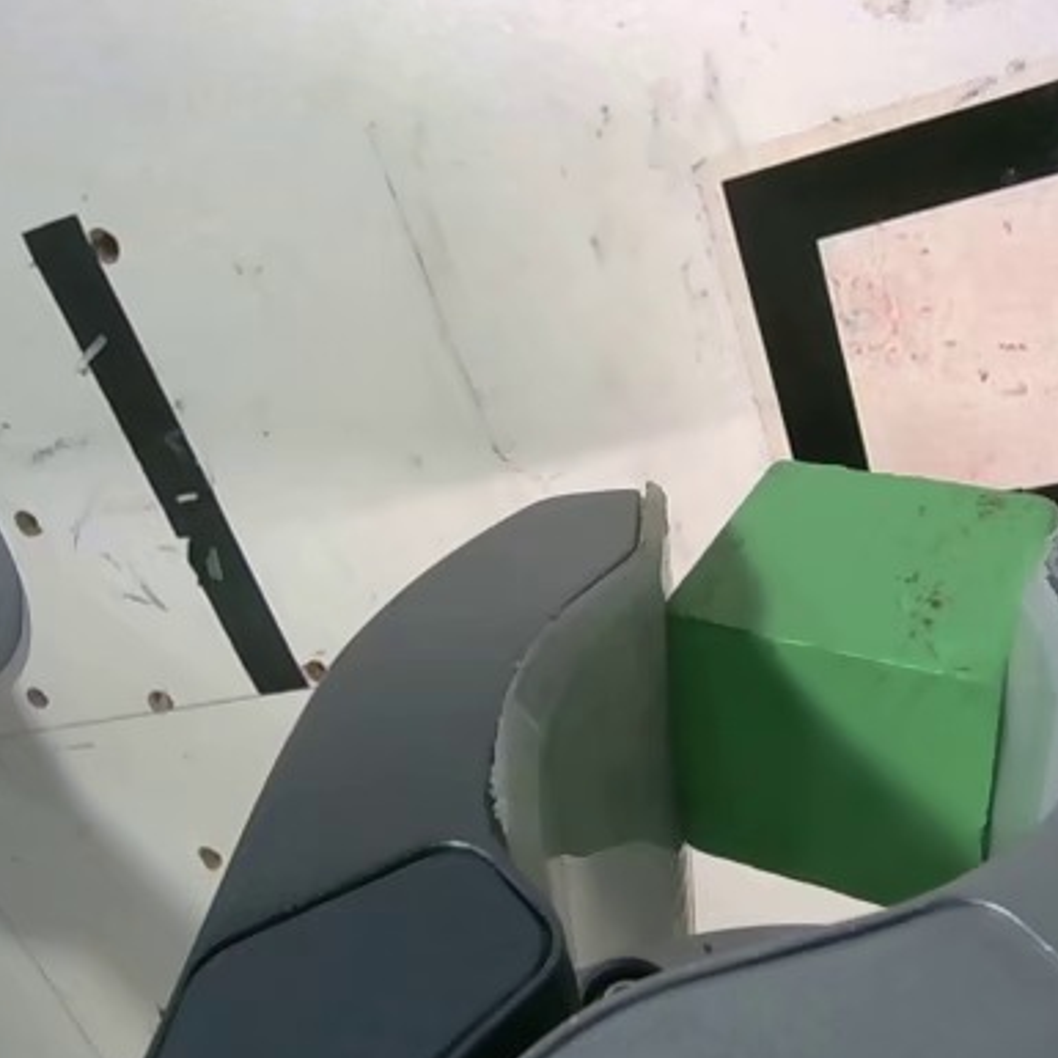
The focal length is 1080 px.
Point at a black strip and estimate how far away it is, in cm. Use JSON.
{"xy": [61, 254], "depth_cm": 29.2}
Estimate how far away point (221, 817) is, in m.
0.378
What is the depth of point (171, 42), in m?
0.259
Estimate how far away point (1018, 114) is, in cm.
22.6
